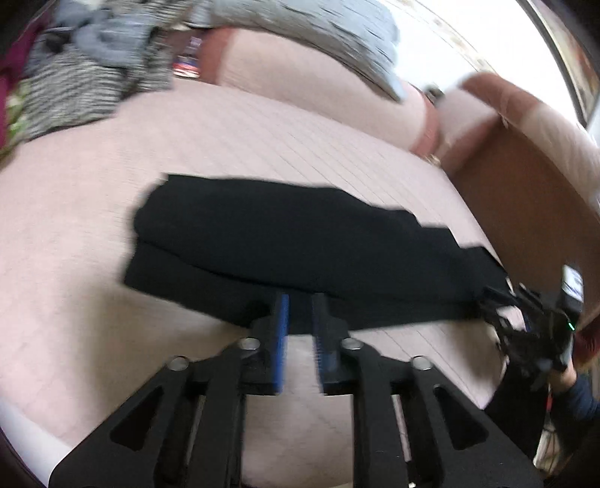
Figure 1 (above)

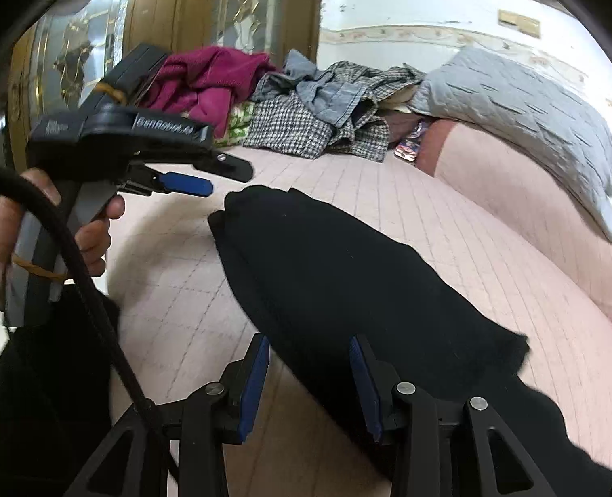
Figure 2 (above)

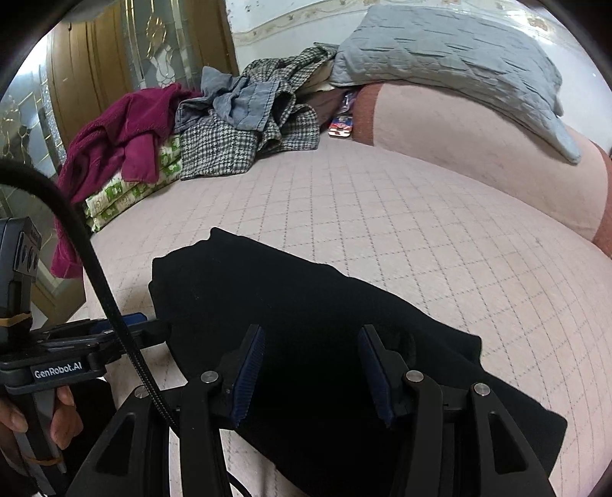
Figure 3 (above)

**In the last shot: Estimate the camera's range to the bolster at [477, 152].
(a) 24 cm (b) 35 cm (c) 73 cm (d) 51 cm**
b

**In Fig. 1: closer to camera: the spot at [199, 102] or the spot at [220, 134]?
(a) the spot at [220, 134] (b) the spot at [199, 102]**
a

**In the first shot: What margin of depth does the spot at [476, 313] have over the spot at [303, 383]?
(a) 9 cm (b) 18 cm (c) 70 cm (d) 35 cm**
a

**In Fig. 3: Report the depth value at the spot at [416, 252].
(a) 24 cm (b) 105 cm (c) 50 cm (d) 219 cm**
a

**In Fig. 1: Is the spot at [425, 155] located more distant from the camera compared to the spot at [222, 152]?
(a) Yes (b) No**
a

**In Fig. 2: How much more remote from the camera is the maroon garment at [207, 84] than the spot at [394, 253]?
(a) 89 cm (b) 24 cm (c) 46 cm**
b

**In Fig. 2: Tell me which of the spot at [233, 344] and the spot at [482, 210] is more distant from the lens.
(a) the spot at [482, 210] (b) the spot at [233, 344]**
a

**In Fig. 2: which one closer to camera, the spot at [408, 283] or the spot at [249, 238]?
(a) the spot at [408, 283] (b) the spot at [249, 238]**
a

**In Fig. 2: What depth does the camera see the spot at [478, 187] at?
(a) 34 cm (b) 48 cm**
b

